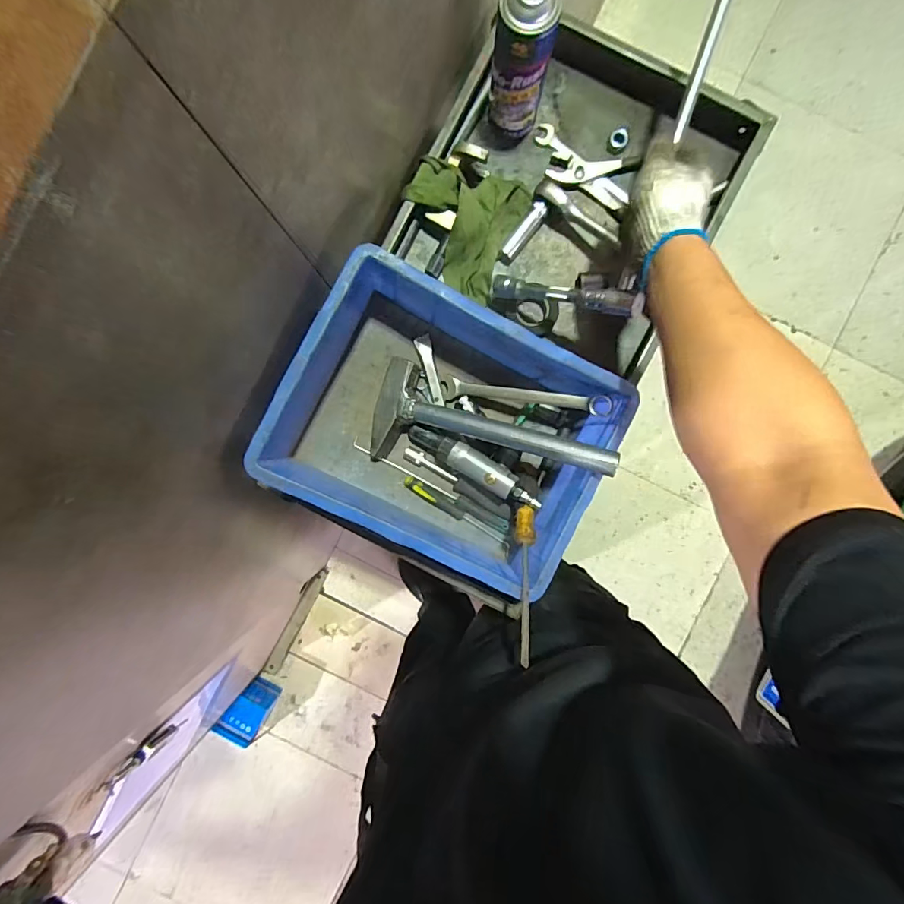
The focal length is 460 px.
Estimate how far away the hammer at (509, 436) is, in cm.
53.2
